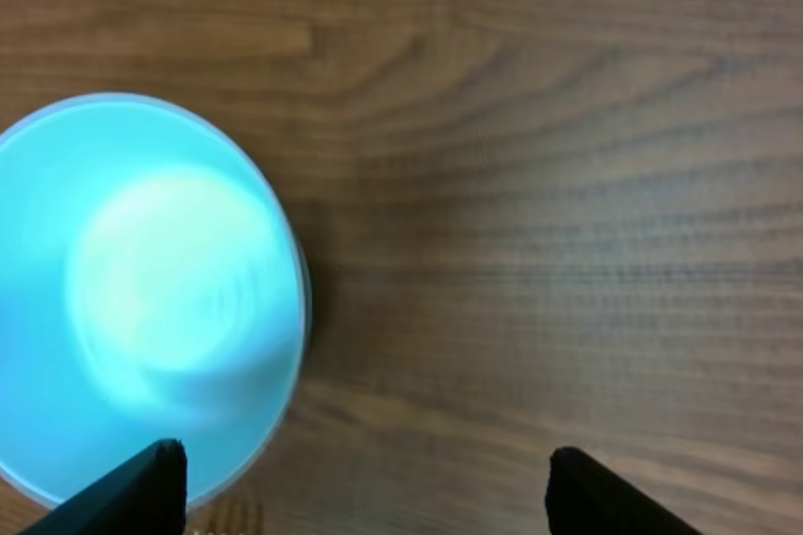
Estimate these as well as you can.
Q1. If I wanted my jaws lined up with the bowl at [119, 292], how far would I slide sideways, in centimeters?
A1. 9.3 centimeters left

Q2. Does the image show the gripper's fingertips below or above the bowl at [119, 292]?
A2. Below

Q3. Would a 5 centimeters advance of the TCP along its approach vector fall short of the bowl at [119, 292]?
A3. Yes

